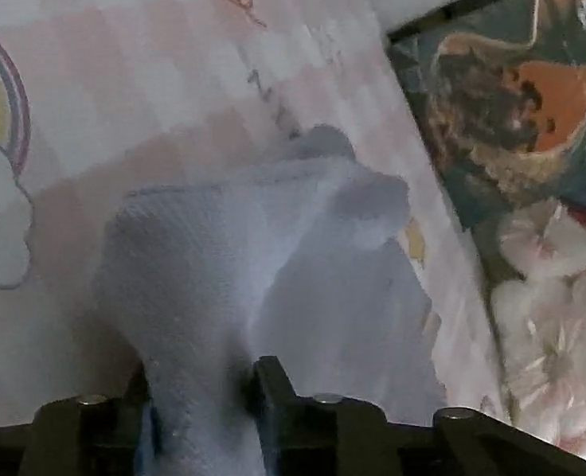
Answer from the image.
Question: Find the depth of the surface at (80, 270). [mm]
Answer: Approximately 157mm.

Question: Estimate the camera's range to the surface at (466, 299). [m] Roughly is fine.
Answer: I'd estimate 0.46m.

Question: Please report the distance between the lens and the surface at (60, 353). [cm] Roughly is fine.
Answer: The depth is 14cm.

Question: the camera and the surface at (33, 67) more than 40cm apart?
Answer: No.

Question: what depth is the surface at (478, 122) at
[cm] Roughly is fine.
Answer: It's roughly 46cm from the lens.

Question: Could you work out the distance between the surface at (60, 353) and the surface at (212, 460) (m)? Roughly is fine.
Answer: They're about 0.05m apart.

